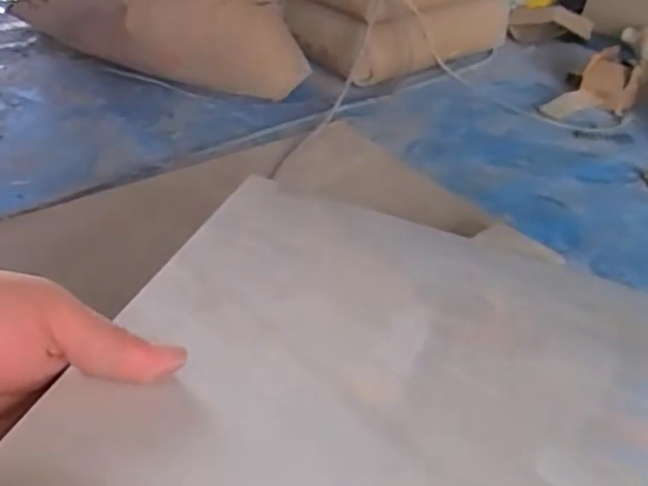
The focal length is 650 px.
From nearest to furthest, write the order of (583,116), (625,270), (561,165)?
(625,270)
(561,165)
(583,116)

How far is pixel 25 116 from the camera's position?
1.174 metres

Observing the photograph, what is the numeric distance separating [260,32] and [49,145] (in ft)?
1.453

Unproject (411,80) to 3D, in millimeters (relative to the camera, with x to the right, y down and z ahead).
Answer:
(173, -330, 1329)

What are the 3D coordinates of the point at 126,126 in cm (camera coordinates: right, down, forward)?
(-35.6, -21.1, 113.4)

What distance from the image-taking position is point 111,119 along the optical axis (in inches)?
45.38

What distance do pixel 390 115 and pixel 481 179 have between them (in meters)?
0.275

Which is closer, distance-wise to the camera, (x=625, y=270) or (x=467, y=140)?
(x=625, y=270)

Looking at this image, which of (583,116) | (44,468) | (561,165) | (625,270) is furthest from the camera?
(583,116)

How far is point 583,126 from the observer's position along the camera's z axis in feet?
3.889

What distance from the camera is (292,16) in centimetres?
135.4

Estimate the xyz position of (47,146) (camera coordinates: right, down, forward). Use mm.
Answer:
(-486, -171, 1099)

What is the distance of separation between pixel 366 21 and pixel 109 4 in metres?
0.475

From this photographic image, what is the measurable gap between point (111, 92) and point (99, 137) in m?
0.190

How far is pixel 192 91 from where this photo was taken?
1249 millimetres

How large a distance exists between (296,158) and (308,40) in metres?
0.420

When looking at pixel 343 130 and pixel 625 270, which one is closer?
pixel 625 270

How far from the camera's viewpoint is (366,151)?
3.482 feet

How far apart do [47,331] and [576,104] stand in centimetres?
118.8

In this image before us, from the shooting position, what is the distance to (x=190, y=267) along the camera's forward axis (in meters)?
0.406

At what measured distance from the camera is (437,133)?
3.703 ft

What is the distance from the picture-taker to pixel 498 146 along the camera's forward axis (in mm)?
1110
